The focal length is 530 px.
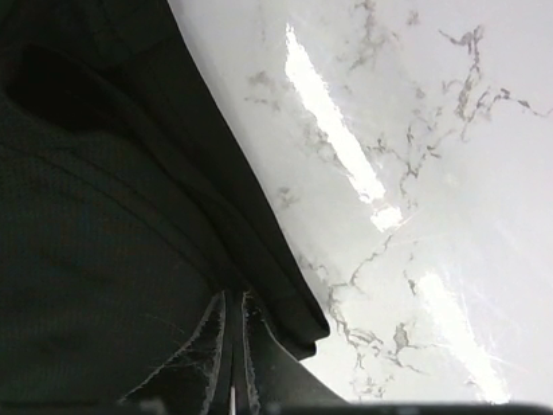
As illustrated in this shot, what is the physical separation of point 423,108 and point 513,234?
54 millimetres

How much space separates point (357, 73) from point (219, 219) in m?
0.06

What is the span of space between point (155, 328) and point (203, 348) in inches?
2.68

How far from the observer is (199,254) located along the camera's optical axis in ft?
0.51

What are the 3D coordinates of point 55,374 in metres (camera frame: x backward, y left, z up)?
(-0.167, 0.073, -0.055)

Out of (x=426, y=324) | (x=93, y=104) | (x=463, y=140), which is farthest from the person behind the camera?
(x=426, y=324)

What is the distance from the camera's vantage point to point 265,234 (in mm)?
157

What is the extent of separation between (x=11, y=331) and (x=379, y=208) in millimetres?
120

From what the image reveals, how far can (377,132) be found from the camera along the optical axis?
0.15 metres

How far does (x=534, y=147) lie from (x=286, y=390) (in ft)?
0.38

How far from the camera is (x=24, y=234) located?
0.14 meters

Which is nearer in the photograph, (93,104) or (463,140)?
(93,104)

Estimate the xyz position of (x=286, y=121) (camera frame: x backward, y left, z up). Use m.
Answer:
(-0.144, -0.003, 0.023)

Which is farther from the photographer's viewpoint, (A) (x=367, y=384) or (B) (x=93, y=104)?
(A) (x=367, y=384)

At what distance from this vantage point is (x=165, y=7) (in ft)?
0.41

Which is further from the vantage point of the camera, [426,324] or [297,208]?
[426,324]

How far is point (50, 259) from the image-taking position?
14.9cm

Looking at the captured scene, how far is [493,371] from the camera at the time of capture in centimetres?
19.6

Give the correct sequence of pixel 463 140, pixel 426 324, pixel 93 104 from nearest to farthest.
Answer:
1. pixel 93 104
2. pixel 463 140
3. pixel 426 324

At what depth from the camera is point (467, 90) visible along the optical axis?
0.480ft

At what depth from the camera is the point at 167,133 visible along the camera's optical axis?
0.14 metres

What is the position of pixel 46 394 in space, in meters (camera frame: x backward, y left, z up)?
(-0.170, 0.078, -0.063)
